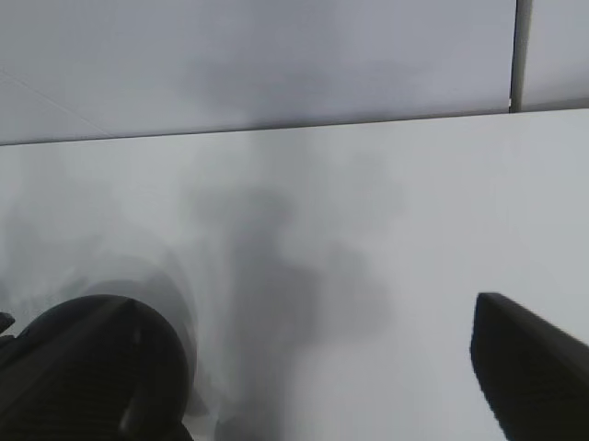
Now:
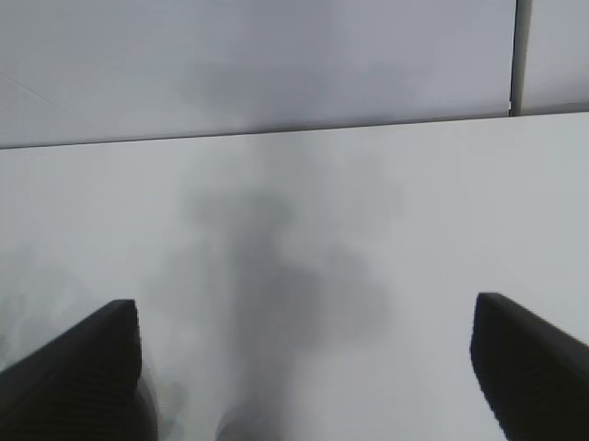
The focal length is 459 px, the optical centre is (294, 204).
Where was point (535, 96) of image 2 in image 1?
[535, 93]
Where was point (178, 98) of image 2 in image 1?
[178, 95]
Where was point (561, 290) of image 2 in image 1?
[560, 288]
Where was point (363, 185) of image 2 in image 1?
[363, 182]
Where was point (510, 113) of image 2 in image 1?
[510, 109]
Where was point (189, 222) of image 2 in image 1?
[189, 219]
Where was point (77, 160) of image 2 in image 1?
[78, 156]
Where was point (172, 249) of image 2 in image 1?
[172, 245]
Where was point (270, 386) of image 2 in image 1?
[269, 382]
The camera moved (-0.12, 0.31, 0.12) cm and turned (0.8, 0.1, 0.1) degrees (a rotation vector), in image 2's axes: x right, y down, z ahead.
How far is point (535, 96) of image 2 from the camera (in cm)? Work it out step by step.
Same point in image 1: (535, 93)
Lens distortion: small
With the camera's turn undone = (535, 93) rotated by (-0.8, -0.1, -0.1) degrees = (533, 99)
Shift in y = 99 - 96 = 3 px, too small to triangulate
Estimated depth: about 45.8 cm
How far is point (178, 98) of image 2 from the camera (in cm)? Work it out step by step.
Same point in image 1: (178, 95)
Lens distortion: small
With the camera's turn undone = (178, 95) rotated by (-0.8, -0.1, -0.1) degrees = (177, 102)
Shift in y = 102 - 98 = 4 px, too small to triangulate
Estimated depth: about 50.7 cm
